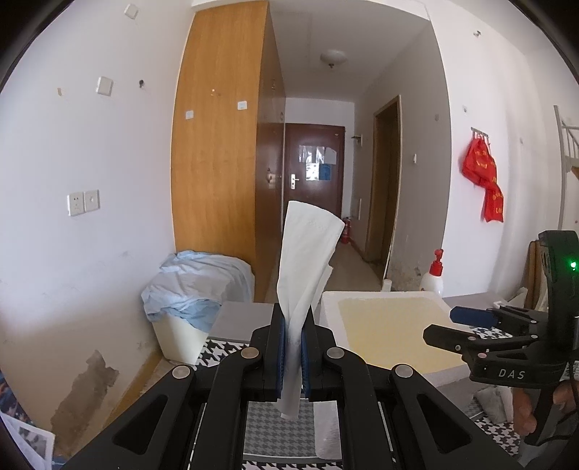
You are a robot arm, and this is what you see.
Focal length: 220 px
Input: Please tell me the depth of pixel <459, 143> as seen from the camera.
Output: 1040 millimetres
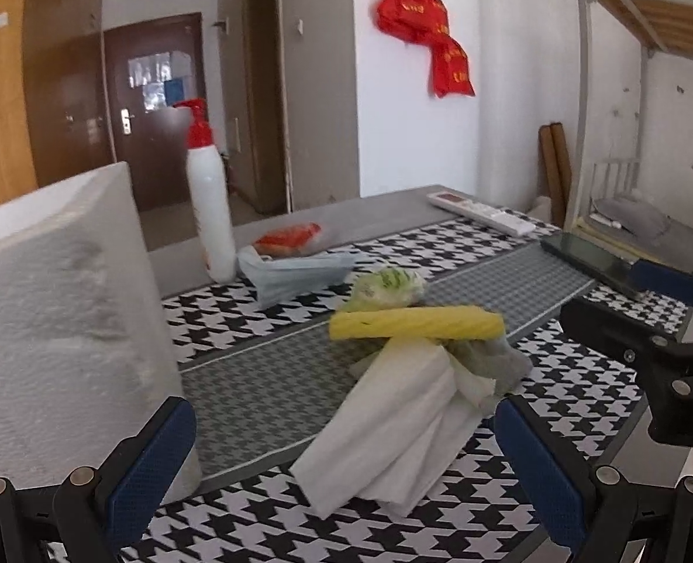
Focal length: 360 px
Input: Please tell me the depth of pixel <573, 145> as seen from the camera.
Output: 2009 millimetres
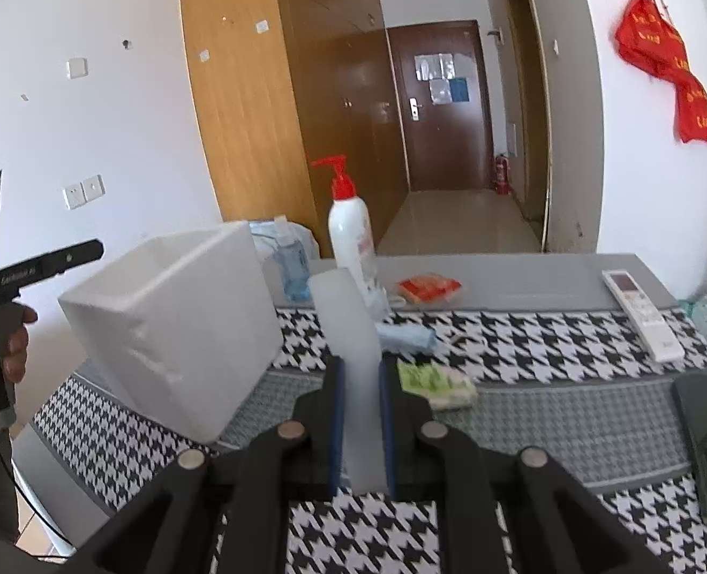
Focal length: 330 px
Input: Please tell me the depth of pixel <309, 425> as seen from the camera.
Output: 80 millimetres
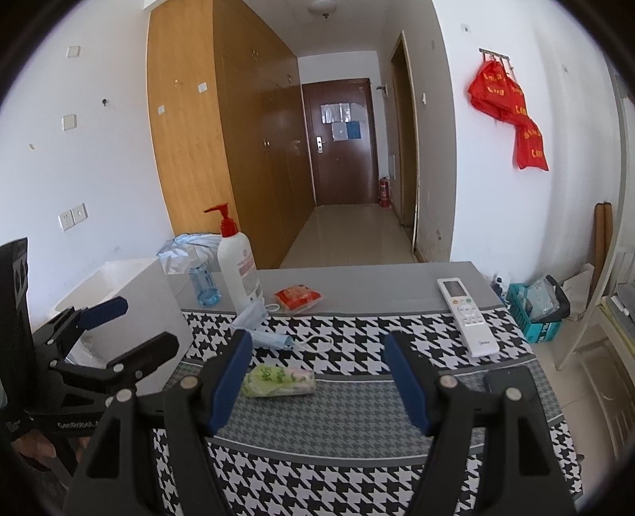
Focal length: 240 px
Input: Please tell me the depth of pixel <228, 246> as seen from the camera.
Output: 361 millimetres
